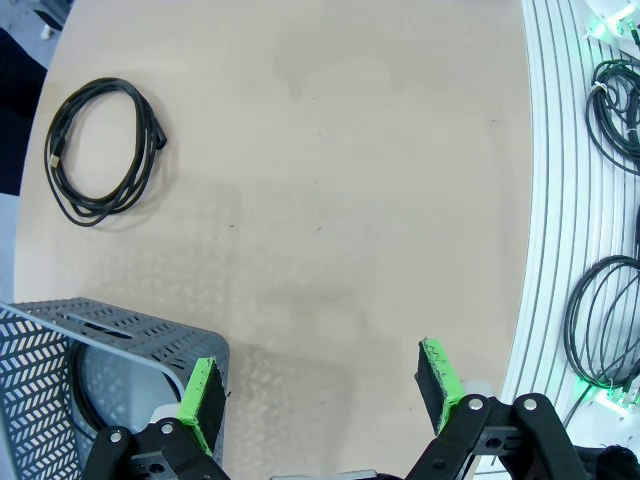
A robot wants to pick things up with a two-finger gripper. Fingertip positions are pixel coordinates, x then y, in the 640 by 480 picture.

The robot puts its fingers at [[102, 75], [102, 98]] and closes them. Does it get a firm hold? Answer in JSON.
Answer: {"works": true}

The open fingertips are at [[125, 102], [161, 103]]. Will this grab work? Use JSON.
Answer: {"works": false, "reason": "off_balance"}

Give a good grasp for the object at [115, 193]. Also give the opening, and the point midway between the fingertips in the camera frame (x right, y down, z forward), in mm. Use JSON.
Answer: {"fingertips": [[70, 231], [85, 184]], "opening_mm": 55, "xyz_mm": [-269, -41, 339]}

